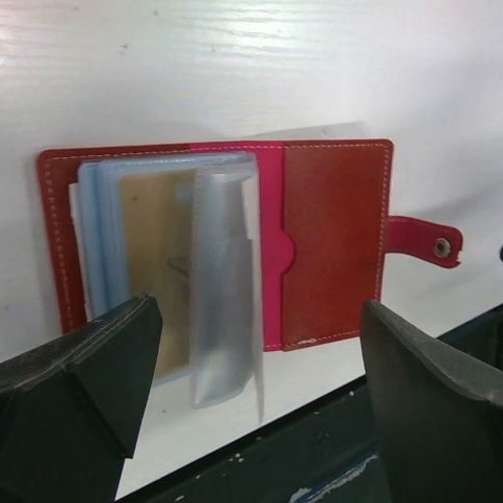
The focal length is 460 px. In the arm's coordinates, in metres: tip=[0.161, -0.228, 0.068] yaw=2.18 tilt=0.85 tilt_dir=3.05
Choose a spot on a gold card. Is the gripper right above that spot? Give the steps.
Gold card: pixel (153, 193)
Where the gripper would land: (214, 282)
Gap right in the image: about -0.015 m
Gap up in the image: about 0.034 m
Image right, in the arm's axes = (cos(yaw), sin(yaw)) = (cos(2.18), sin(2.18)) = (-0.572, 0.820)
Image up, in the arm's axes = (-sin(yaw), cos(yaw)) = (-0.820, -0.572)
Move = gap right * image right + gap up * image up = -0.015 * (-0.572, 0.820) + 0.034 * (-0.820, -0.572) = (-0.019, -0.032) m
Goal = tip + move = (0.161, -0.228) + (-0.019, -0.032) = (0.142, -0.260) m
Length of the move = sqrt((-0.019)^2 + (-0.032)^2) = 0.037 m
Lined up (within 0.02 m)? 0.037 >= 0.02, so no
